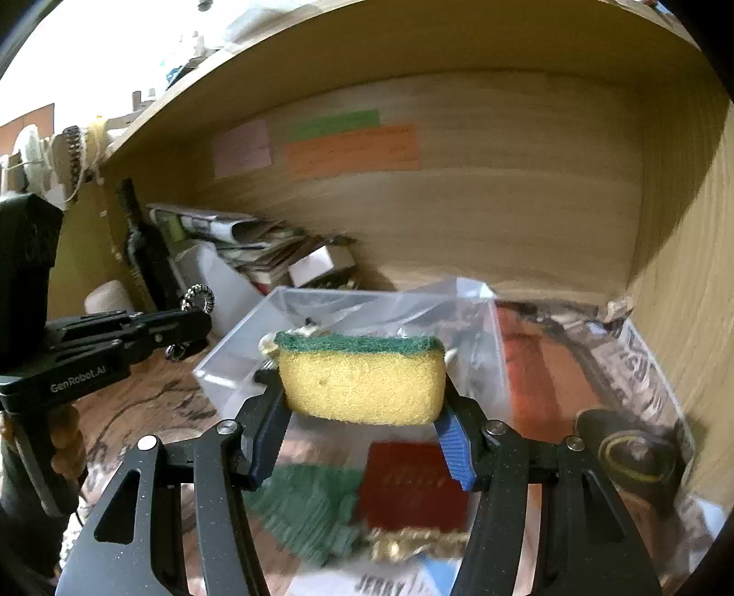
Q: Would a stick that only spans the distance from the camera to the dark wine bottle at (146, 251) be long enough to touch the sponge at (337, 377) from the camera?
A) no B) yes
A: B
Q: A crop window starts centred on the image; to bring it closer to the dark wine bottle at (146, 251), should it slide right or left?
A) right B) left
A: B
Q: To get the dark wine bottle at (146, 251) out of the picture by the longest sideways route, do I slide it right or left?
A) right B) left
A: A
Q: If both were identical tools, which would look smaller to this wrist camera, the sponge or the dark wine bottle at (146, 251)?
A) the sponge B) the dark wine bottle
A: B
